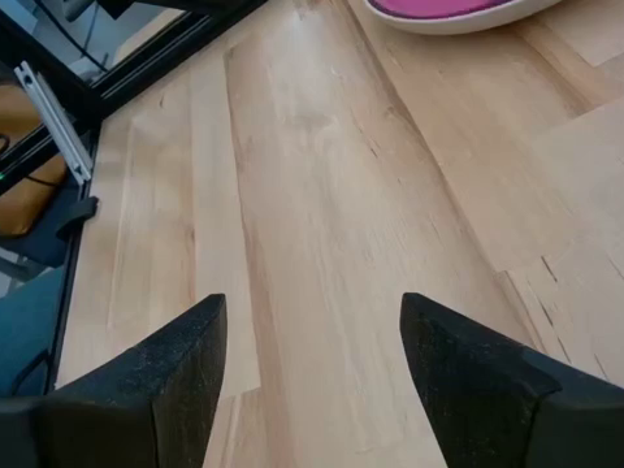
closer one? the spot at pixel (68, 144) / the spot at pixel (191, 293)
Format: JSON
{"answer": "spot at pixel (191, 293)"}

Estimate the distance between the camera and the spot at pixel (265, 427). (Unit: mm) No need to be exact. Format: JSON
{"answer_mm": 221}

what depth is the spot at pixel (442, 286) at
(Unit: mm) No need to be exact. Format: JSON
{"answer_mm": 215}

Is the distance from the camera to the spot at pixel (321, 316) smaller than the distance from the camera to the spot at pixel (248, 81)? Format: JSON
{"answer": true}

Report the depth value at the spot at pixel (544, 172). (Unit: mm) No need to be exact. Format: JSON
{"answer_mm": 220}

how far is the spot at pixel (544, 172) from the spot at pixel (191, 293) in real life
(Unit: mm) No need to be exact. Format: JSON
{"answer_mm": 228}

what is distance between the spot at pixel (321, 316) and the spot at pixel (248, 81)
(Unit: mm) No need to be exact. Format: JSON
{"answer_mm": 261}

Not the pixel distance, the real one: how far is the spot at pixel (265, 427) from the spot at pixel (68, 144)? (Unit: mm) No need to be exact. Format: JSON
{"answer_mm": 413}

